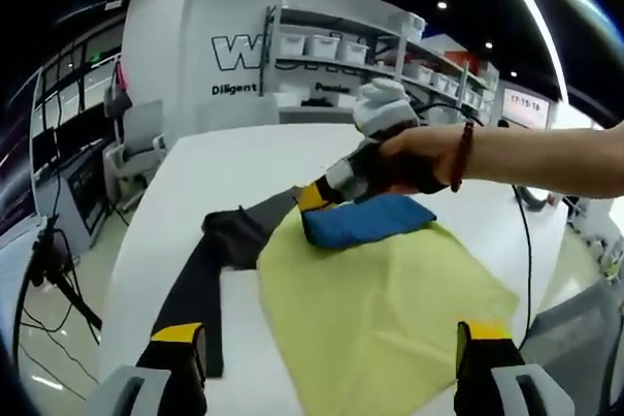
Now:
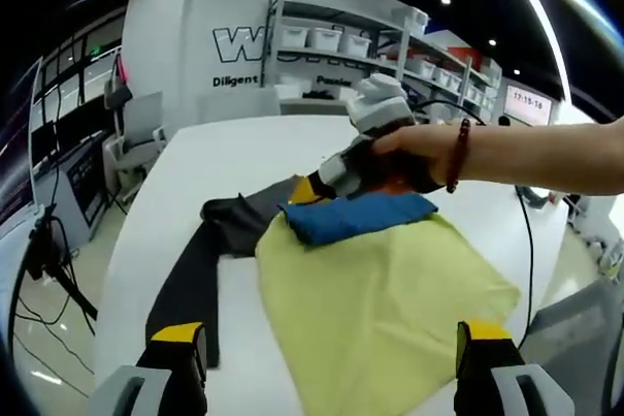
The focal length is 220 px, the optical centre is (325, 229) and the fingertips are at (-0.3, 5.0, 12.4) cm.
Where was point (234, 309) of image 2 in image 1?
[237, 319]
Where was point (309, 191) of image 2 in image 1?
[317, 196]
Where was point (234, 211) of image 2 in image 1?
[235, 223]
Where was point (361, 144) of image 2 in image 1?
[368, 147]
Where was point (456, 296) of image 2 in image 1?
[455, 302]
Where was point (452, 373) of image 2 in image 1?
[450, 377]
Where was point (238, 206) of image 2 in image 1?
[239, 219]
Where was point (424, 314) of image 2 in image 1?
[422, 321]
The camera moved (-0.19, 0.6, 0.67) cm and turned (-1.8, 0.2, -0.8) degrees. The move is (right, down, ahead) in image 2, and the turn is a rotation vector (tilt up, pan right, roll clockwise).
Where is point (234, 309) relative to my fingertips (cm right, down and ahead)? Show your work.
Match in image 1: (237, 319)
Lens distortion: too large to triangulate
Depth by eye ~ 21.7 cm
Right of the camera ~ -10.1 cm
Down from the camera ~ 8.9 cm
Offset = (right, down, depth) - fingertips = (-10.1, 8.9, 21.7) - (-0.3, 5.0, 12.4) = (-9.8, 3.9, 9.3) cm
Would closing now pinch that exact spot? no
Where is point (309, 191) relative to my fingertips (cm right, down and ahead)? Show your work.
Match in image 1: (317, 196)
Lens distortion: small
Without the rotation = (317, 196) rotated by (1.8, -0.2, 0.8) degrees = (317, 189)
Shift in x = 317 - 309 = 8 px, too small to triangulate
Depth by eye ~ 26.6 cm
Right of the camera = (x - centre x) * depth / focal length = (309 - 325) * 26.6 / 220 = -1.9 cm
Down from the camera = (y - centre y) * depth / focal length = (191 - 229) * 26.6 / 220 = -4.6 cm
Offset = (right, down, depth) - fingertips = (-1.9, -4.6, 26.6) - (-0.3, 5.0, 12.4) = (-1.6, -9.6, 14.2) cm
Would closing now pinch that exact spot? no
